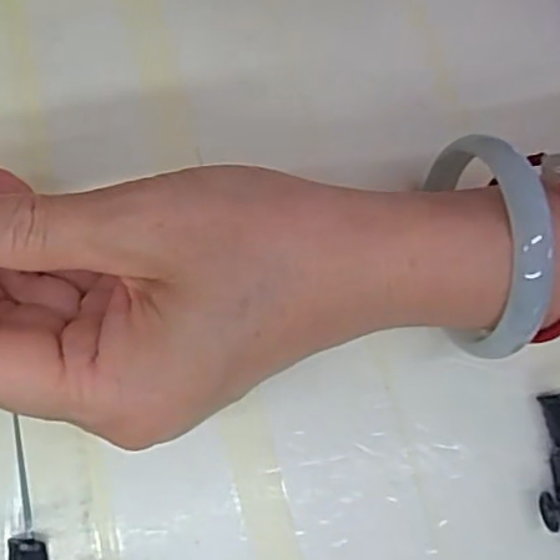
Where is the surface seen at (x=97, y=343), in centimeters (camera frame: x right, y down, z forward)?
(-4.2, 1.5, 17.0)

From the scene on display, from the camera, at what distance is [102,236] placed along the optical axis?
17.2 centimetres

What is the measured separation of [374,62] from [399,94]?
14mm

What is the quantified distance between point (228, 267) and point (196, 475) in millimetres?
78

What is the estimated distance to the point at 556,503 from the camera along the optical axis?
22.8 centimetres

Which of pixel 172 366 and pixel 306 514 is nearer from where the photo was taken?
pixel 172 366

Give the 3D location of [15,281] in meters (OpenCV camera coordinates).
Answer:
(-0.073, 0.000, 0.198)

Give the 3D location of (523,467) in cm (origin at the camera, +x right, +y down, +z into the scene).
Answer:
(7.0, 5.4, 23.5)

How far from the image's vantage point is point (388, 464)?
0.229 meters

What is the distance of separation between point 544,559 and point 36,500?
146mm

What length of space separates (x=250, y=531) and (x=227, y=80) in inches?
5.63

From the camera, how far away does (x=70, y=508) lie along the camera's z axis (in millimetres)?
212

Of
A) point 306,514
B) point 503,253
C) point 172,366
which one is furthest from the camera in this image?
point 306,514

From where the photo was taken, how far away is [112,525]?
8.38 inches

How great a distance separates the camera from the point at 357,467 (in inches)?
8.91

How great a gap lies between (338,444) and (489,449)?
0.148 ft

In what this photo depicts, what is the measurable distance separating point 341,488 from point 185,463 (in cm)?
4.6

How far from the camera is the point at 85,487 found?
0.214m

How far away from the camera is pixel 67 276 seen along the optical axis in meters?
0.205

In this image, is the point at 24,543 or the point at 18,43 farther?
the point at 18,43

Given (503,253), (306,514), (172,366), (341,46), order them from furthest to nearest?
(341,46)
(306,514)
(503,253)
(172,366)

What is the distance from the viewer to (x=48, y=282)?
20.3 cm

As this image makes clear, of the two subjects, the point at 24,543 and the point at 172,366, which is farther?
the point at 24,543
